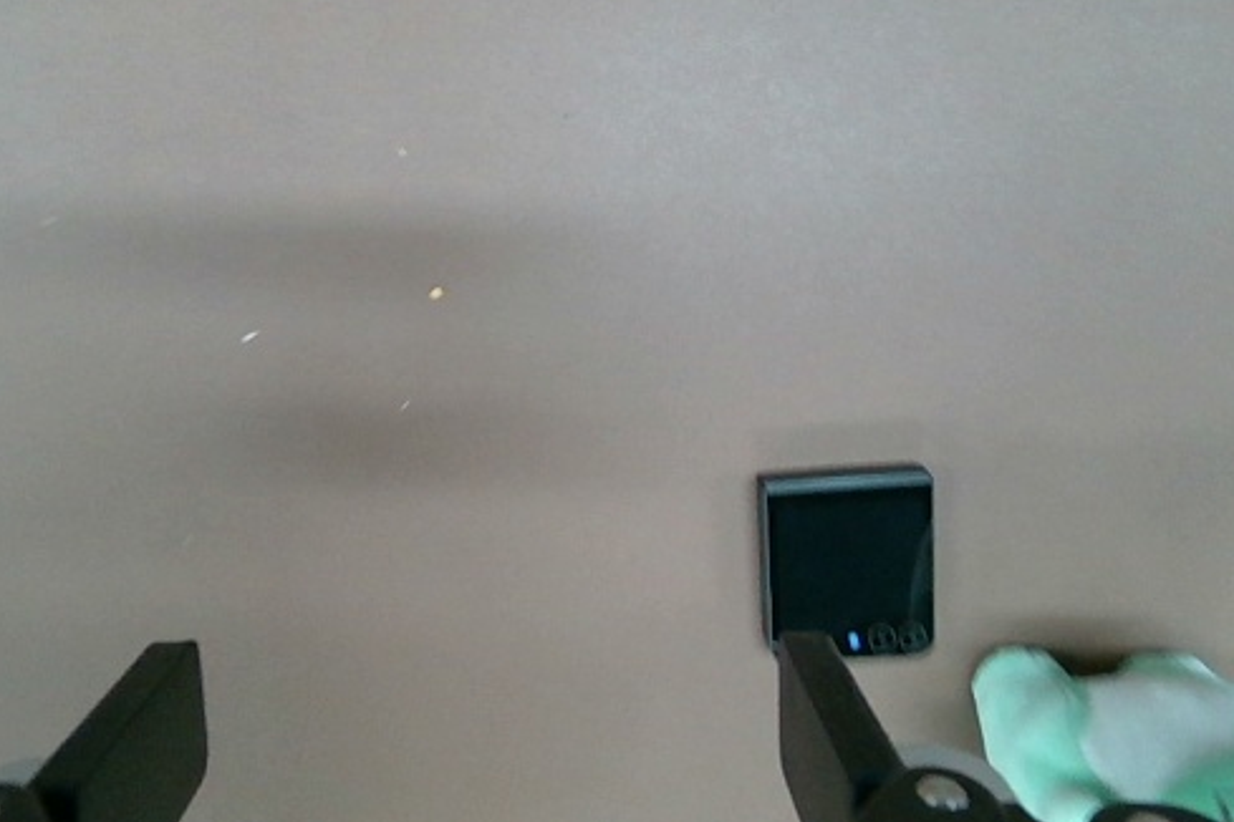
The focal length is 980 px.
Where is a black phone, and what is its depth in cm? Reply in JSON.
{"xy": [844, 528], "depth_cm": 41.8}
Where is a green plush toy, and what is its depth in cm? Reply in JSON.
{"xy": [1159, 729], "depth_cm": 34.3}
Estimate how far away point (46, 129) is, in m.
0.409
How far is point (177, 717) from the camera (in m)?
0.139
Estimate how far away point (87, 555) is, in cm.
43.6
